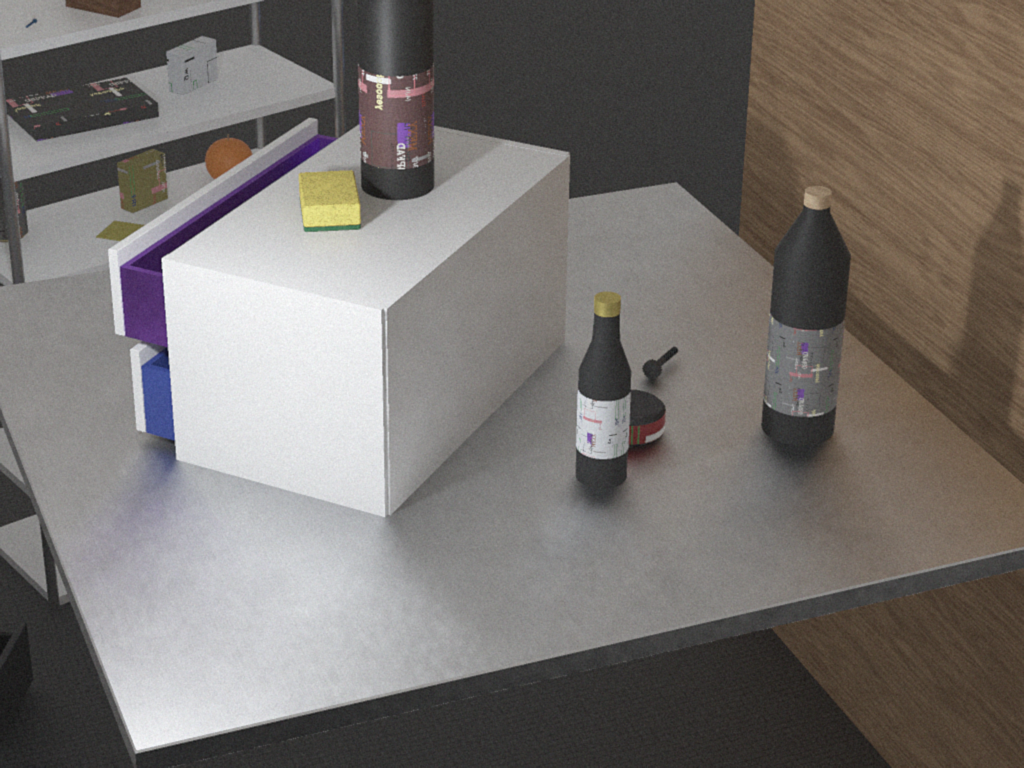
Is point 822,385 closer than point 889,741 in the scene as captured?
Yes

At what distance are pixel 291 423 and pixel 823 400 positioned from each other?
62.9 centimetres

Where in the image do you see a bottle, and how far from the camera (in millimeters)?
(603, 400), 2432 millimeters

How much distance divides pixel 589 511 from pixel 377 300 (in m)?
0.351

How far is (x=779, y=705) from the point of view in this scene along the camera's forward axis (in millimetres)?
3319

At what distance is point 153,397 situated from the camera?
8.312 feet

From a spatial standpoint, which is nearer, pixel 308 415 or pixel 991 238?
pixel 308 415

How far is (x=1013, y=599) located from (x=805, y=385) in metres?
0.485

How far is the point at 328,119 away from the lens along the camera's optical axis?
5.386 metres

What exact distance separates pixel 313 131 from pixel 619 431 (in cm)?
64.4

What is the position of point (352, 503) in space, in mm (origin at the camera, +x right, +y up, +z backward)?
(-180, -135, -2442)

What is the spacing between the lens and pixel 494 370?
261.4 cm

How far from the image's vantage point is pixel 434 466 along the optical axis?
251.5 centimetres

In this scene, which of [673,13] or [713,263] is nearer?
[713,263]

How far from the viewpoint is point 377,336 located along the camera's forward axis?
2.321 meters

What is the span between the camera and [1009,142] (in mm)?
2627

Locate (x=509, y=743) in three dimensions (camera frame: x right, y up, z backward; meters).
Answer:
(-0.004, -0.537, -3.230)

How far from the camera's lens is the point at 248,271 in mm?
2382
